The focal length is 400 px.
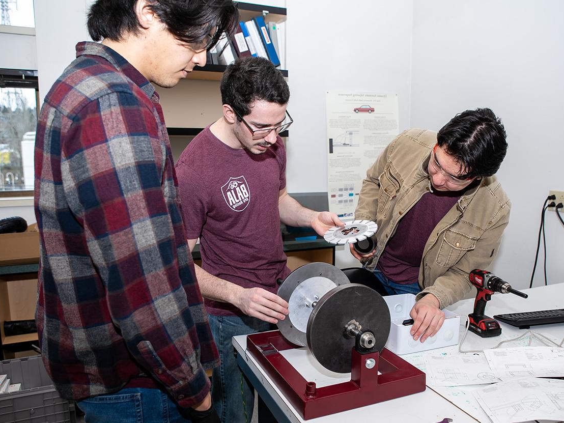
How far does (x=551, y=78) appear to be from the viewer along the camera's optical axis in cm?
214

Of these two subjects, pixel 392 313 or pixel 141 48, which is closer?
pixel 141 48

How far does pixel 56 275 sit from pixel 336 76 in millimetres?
2735

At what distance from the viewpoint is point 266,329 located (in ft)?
5.38

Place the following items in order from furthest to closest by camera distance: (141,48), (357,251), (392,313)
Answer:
(357,251), (392,313), (141,48)

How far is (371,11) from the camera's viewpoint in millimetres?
3136

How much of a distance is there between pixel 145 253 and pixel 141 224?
5 cm

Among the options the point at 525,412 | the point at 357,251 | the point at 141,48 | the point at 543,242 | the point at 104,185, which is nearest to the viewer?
the point at 104,185

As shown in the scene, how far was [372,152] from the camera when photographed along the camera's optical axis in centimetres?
321

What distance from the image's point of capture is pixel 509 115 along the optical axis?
238 cm

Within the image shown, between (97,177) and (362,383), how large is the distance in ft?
2.58

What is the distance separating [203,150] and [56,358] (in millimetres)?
842

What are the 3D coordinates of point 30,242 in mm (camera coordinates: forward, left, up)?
(2057, 1287, -159)

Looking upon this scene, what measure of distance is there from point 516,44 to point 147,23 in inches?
91.2

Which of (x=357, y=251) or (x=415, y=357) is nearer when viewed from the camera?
(x=415, y=357)

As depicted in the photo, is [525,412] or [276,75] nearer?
[525,412]

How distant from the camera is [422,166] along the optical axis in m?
1.67

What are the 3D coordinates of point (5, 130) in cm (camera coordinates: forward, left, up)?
(299, 206, 60)

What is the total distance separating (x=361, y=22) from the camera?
123 inches

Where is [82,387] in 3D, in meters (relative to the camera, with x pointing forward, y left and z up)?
(0.82, 0.41, -0.36)

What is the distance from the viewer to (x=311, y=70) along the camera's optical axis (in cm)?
299

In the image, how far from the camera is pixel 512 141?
2.36 metres

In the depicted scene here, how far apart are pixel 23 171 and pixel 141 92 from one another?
2.86 meters
